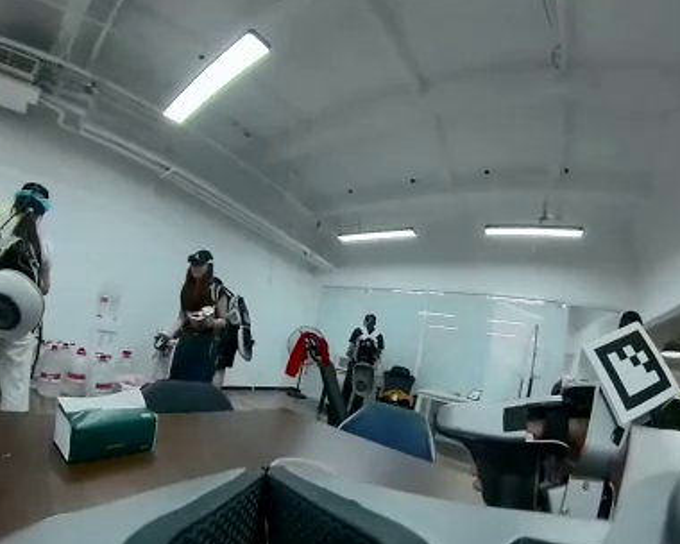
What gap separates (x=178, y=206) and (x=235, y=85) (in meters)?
1.66

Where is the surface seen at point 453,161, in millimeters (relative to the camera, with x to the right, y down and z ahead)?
(1567, -1508, 3777)

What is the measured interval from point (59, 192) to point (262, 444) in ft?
10.85

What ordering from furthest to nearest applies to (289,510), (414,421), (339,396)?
(339,396) > (414,421) > (289,510)

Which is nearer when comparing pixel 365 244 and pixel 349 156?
pixel 349 156

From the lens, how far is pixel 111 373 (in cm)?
186.0

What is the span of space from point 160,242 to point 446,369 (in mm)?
4563

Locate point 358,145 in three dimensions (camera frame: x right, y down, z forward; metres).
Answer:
(0.300, -1.702, 3.742)

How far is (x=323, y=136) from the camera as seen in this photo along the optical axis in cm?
340.7

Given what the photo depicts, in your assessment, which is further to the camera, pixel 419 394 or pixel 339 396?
pixel 419 394

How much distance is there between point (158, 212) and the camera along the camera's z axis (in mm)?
2946

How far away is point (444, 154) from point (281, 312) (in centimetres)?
351.8

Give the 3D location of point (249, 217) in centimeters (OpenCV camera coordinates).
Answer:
(-126.2, -82.7, 382.0)

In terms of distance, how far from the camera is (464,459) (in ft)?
9.37

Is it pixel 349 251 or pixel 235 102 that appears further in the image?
pixel 349 251

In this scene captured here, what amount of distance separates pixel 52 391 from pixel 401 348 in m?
4.85

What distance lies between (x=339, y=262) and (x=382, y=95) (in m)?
3.38

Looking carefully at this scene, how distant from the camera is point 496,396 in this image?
3750 millimetres

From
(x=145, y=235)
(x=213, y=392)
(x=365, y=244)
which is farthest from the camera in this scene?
(x=365, y=244)

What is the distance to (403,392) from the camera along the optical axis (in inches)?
157.18

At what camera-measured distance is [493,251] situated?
15.131 ft

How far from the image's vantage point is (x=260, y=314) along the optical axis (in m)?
4.33

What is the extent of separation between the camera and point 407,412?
1.15m
